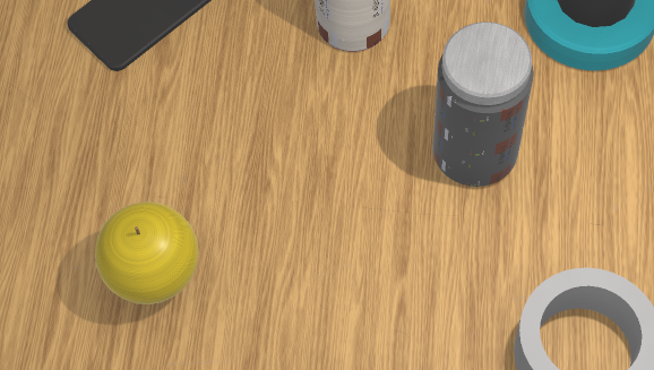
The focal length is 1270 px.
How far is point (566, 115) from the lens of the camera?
1088mm

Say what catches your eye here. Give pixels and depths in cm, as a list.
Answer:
- jar (481, 103): 93.9 cm

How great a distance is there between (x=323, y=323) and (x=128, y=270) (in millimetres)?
161

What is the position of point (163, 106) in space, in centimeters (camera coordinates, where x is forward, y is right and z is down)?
(110.9, -14.3, -6.8)

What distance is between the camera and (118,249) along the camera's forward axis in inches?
38.24

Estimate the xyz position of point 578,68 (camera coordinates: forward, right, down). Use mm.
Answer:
(1103, 219, -101)

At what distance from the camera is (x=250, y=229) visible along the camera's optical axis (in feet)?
3.454

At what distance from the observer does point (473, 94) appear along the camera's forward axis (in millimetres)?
932

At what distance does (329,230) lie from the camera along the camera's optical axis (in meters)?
1.049

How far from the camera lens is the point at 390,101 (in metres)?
1.102

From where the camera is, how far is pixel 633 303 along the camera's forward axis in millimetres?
958

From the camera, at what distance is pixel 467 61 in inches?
37.11
